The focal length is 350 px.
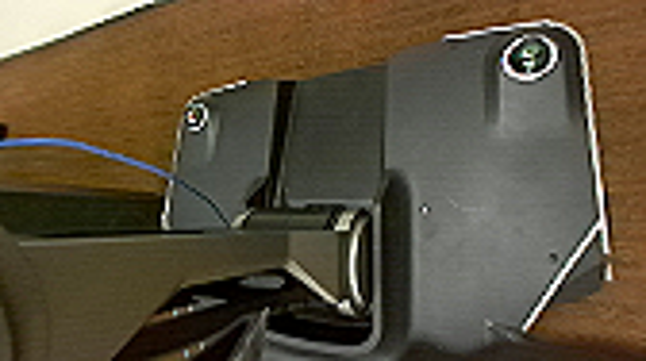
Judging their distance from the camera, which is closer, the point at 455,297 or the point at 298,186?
the point at 455,297

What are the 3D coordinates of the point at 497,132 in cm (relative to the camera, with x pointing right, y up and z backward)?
(20.8, 5.7, -41.1)

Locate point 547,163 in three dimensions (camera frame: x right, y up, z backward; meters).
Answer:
(0.249, 0.019, -0.383)

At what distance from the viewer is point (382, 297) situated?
0.408m

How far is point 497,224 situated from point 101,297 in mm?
379

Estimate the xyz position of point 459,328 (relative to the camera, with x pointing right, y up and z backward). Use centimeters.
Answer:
(15.3, -16.5, -38.6)

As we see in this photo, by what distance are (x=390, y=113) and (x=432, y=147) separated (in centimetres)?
7.7

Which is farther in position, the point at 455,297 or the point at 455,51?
the point at 455,51

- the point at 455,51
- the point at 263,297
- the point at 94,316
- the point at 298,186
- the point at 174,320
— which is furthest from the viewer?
the point at 298,186

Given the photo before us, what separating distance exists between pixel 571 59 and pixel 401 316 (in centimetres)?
35.2

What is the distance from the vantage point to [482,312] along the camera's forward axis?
0.380m

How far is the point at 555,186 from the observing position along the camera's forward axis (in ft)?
1.233

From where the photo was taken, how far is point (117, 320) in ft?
0.536

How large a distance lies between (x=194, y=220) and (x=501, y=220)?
479 mm

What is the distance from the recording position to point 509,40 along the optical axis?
42.2cm

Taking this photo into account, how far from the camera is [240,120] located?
606mm

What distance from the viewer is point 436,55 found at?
0.463 meters

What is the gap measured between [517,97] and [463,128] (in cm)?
6.8

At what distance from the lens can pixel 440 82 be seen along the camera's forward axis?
1.488ft

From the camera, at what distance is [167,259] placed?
7.57 inches

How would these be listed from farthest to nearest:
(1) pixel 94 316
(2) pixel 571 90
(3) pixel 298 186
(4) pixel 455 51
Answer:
(3) pixel 298 186 → (4) pixel 455 51 → (2) pixel 571 90 → (1) pixel 94 316

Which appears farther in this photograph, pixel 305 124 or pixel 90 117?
pixel 90 117

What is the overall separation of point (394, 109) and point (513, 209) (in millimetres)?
193
